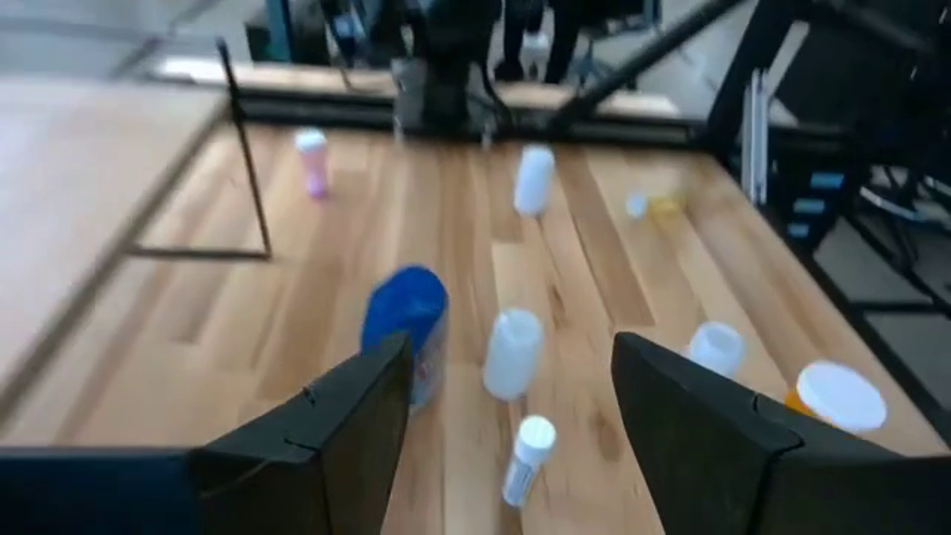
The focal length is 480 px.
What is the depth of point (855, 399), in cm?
28.0
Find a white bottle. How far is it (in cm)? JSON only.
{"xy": [537, 170], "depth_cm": 47.2}
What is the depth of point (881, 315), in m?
1.81
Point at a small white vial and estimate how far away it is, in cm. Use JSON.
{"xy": [537, 437], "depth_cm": 23.9}
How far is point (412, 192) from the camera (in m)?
0.51
